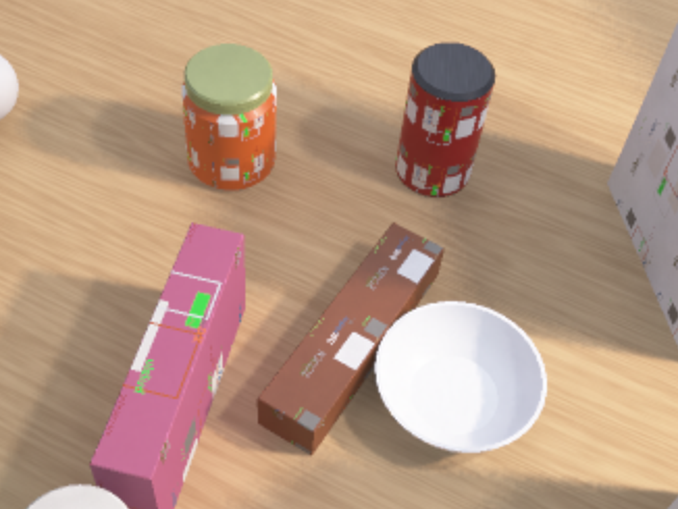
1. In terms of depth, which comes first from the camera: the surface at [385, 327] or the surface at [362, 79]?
The surface at [385, 327]
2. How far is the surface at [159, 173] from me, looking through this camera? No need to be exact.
84 cm
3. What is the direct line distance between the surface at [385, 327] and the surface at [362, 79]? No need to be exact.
30 cm
